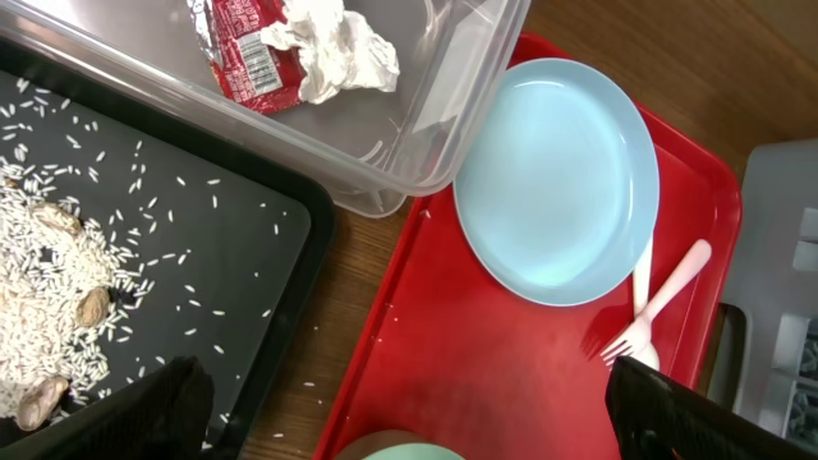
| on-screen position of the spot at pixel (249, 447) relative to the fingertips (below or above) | below |
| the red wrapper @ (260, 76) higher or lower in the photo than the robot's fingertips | higher |
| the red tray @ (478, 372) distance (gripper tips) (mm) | 229 |
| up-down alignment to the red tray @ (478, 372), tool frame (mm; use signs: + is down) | +156 |
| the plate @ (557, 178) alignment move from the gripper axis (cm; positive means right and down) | [+11.7, +3.4] |
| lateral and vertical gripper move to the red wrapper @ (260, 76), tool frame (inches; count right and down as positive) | [-3.5, -1.9] |
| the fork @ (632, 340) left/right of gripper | right |
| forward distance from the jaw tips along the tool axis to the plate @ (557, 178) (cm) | 24.2 |
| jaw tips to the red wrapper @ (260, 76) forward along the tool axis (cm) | 18.9 |
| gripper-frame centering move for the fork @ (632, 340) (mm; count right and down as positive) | [+177, +150] |
